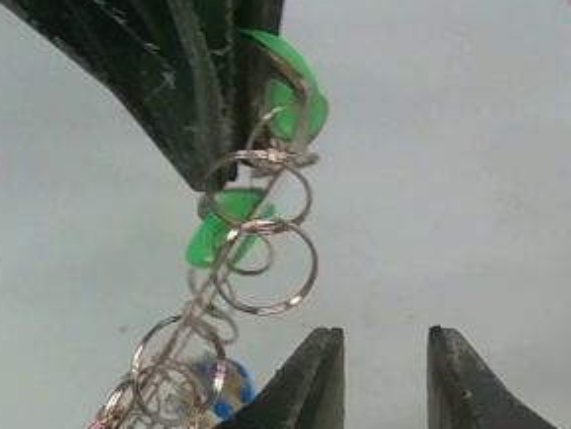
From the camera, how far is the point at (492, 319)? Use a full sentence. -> In this image, the depth of the point at (492, 319) is roughly 510 millimetres.
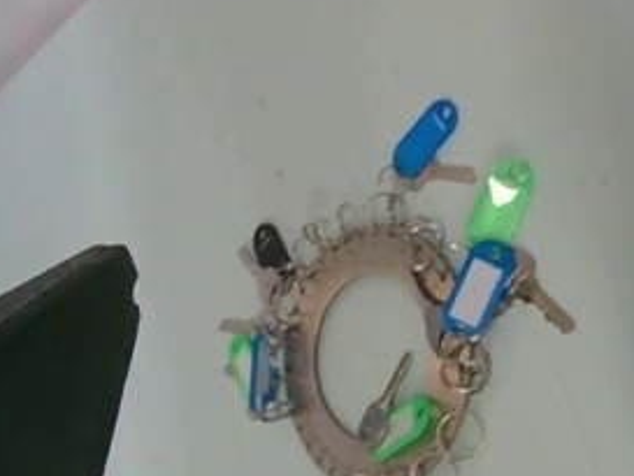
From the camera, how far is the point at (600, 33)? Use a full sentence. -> In this image, the depth of the point at (600, 33) is roughly 451 millimetres.
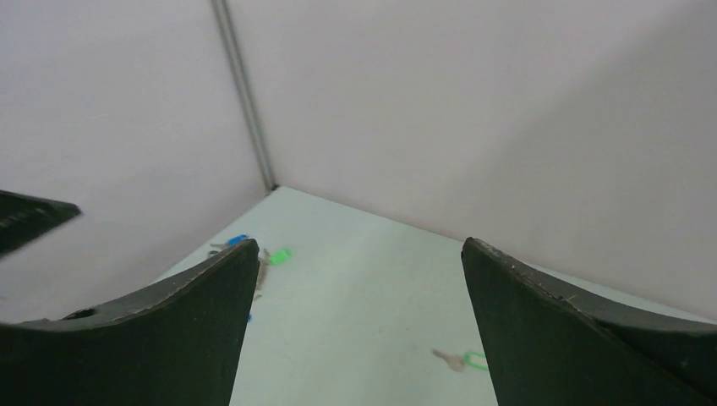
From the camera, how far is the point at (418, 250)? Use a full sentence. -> In this image, the depth of the point at (418, 250) is roughly 769 millimetres.
